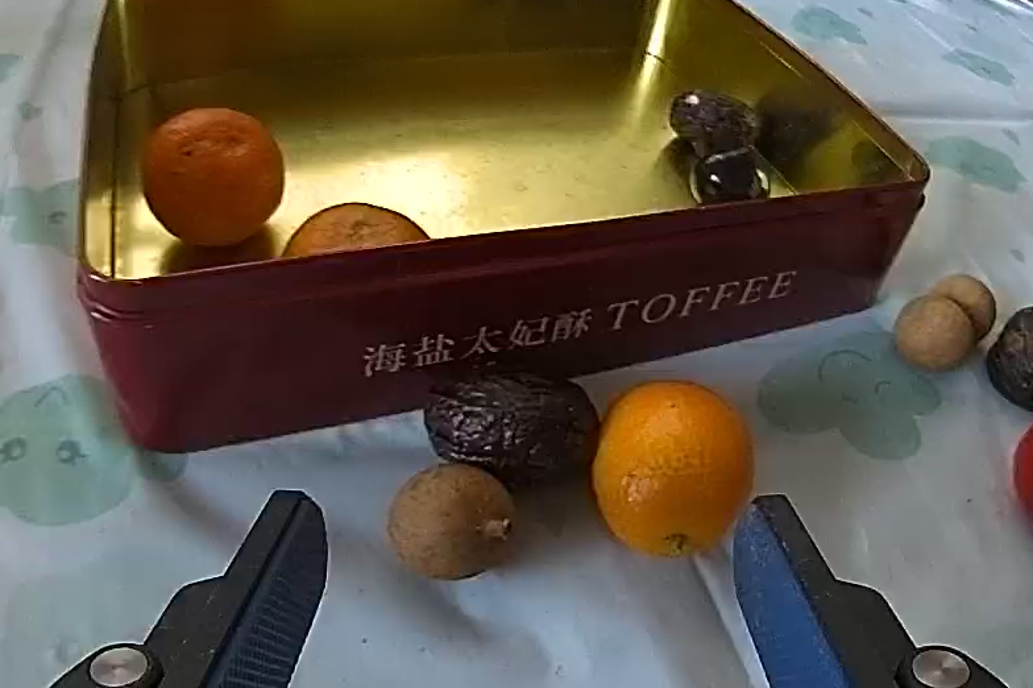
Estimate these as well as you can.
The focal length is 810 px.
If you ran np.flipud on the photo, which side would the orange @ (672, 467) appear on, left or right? right
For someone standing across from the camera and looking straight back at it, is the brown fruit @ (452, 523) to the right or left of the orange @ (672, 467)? right
